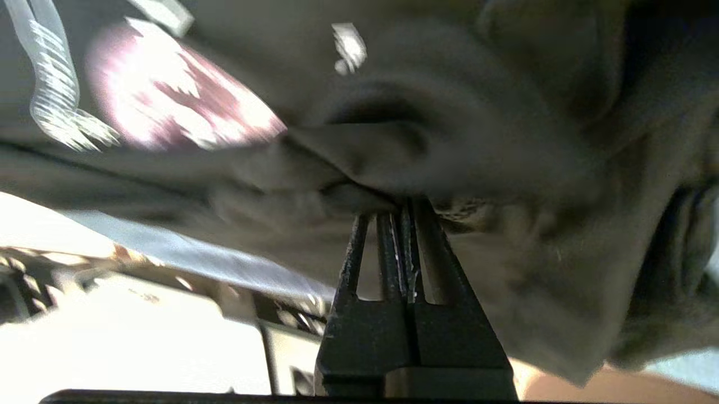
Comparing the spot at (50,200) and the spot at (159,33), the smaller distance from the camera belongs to the spot at (159,33).
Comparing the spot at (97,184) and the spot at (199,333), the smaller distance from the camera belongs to the spot at (97,184).
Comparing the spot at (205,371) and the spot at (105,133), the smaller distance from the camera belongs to the spot at (105,133).
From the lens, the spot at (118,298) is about 0.42m away.
